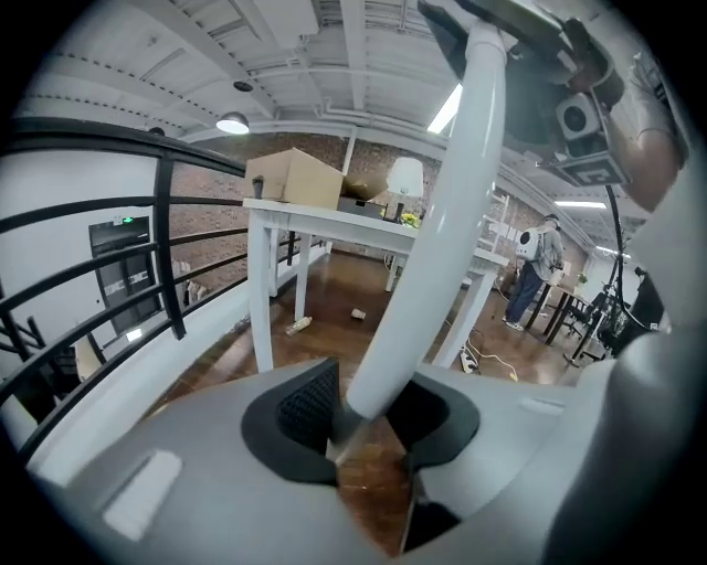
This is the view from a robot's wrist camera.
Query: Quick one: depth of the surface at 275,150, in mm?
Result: 2965 mm
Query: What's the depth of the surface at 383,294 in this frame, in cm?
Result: 200.8 cm
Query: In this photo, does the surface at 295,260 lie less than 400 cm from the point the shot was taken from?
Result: Yes
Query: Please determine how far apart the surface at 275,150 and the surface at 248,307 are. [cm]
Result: 366.9 cm
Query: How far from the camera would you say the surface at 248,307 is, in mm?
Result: 1110 mm
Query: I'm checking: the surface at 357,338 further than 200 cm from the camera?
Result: No
